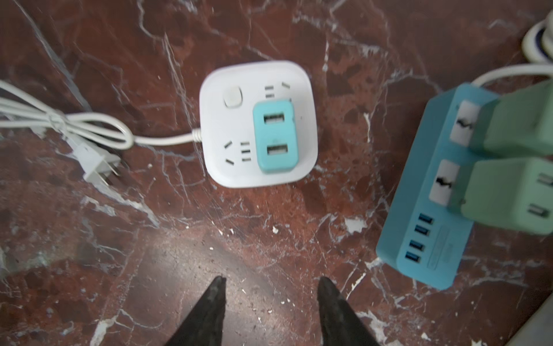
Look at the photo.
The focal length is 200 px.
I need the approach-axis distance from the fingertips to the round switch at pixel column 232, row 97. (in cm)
11.5
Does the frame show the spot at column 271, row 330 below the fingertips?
yes
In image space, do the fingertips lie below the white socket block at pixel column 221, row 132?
yes
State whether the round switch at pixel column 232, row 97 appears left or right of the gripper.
left
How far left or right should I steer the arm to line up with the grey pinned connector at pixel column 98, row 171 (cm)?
left: 15.8
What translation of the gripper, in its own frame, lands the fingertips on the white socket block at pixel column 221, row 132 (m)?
left: 0.039, up: 0.042, forward: 0.103
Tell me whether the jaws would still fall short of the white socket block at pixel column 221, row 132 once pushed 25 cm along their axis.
no
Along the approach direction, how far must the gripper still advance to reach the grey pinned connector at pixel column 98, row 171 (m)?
0.106
